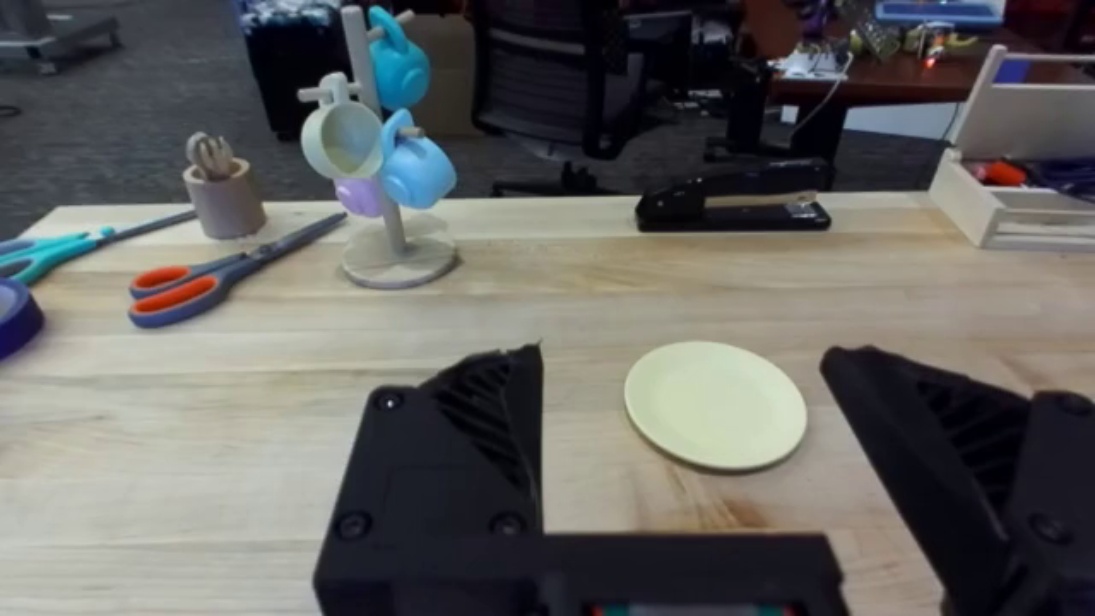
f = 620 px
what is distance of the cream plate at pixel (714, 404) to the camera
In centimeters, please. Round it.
41 centimeters from the camera.

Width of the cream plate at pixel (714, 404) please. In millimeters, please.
About 115 millimeters, judging by the image.

